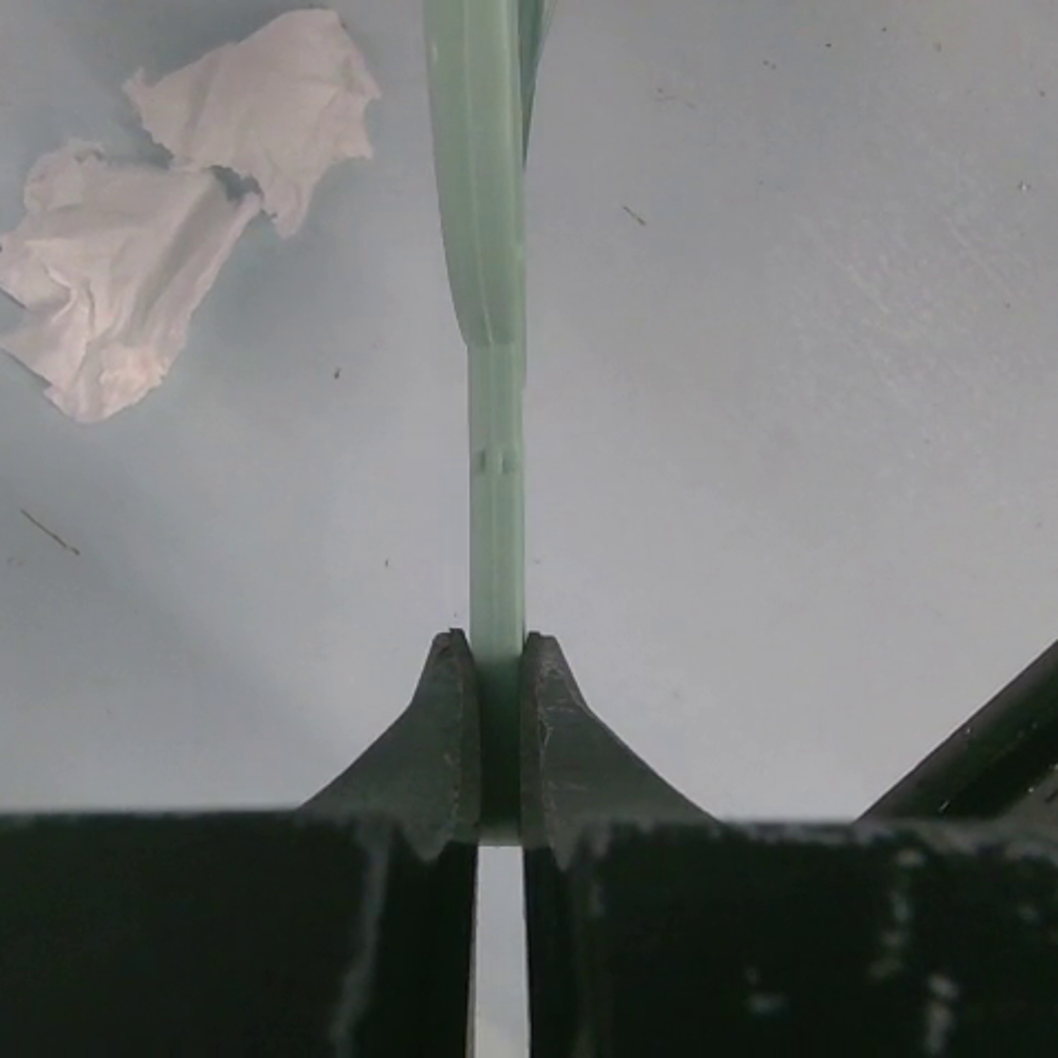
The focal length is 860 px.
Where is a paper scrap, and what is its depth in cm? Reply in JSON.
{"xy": [109, 263], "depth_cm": 27.8}
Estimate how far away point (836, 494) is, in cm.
32.1
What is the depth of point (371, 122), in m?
0.28
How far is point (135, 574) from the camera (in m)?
0.32
